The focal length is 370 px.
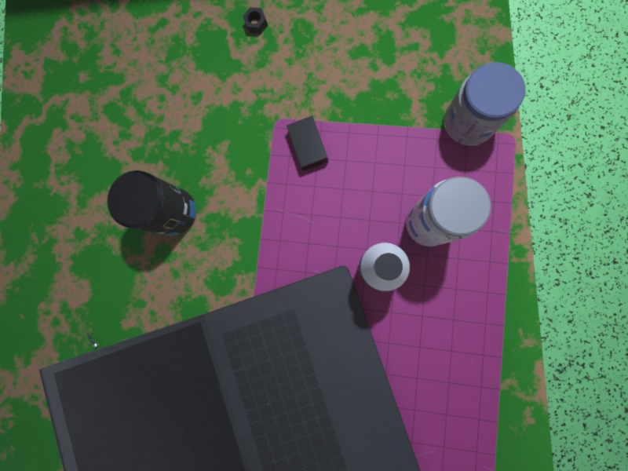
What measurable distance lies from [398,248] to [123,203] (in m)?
0.344

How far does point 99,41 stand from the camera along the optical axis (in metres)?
0.608

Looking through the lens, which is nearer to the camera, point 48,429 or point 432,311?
point 432,311

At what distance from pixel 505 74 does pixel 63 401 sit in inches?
23.74

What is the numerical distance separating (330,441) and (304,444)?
36mm

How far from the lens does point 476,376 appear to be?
0.505 metres

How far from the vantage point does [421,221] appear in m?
0.424

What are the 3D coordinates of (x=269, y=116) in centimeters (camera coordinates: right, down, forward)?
(-6.9, -18.4, 56.7)

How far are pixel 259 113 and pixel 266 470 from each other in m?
0.519

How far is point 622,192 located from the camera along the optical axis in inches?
47.62

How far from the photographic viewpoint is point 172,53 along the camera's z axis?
0.593 metres

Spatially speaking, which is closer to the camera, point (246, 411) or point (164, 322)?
point (246, 411)

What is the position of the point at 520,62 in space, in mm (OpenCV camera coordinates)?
(719, -604, 1280)

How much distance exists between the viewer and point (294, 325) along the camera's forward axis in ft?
1.712

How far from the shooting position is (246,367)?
524 mm

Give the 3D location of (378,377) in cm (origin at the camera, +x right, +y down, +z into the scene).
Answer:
(8.9, 19.5, 50.5)

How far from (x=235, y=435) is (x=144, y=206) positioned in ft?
1.099

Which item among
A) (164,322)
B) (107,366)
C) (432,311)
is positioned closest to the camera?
(107,366)

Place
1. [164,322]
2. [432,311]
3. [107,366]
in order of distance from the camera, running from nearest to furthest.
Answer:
[107,366] < [432,311] < [164,322]

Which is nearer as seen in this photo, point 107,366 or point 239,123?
point 107,366

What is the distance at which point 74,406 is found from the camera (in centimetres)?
37.5

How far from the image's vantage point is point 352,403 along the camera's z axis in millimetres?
506

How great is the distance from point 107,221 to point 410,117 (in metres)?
0.496
